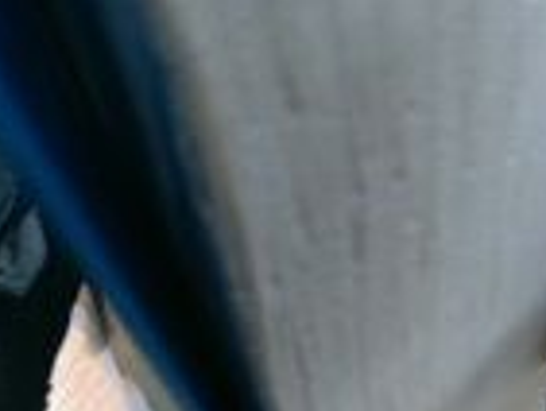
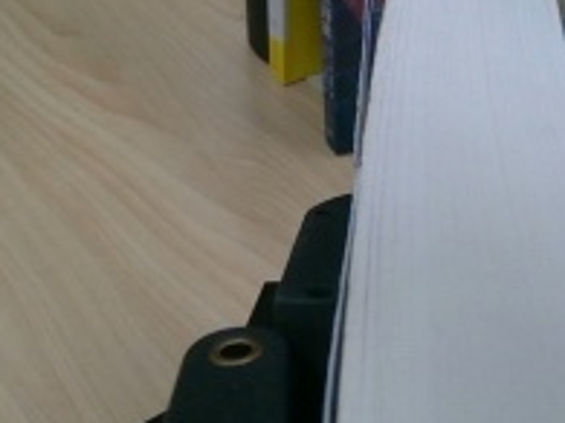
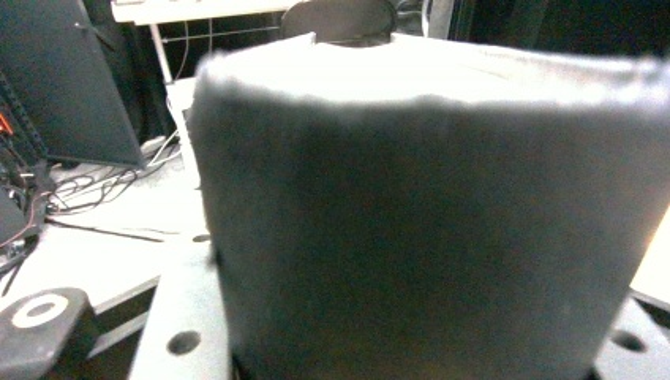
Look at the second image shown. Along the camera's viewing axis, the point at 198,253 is 37 centimetres out.
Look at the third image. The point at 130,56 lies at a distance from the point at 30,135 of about 54 centimetres.
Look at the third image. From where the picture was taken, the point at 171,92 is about 162 centimetres away.
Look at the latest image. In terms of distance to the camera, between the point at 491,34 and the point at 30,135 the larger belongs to the point at 30,135.
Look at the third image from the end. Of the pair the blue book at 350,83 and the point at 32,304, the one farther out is the point at 32,304.
